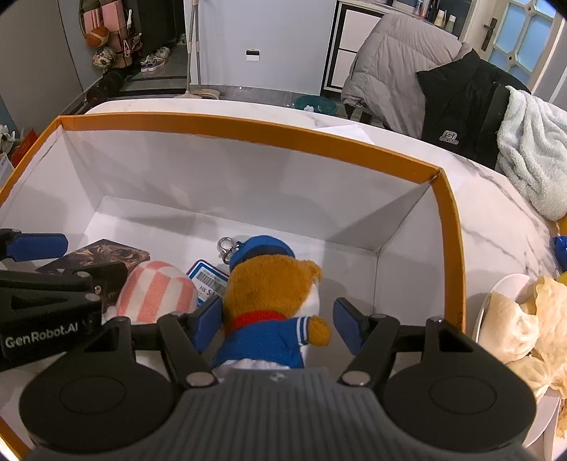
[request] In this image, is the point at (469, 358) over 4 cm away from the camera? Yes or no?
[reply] Yes.
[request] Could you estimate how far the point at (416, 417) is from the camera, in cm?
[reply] About 4.4 cm.
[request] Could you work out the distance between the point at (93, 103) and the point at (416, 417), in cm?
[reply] About 212.9 cm.
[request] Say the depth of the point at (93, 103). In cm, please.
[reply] About 124.8 cm.
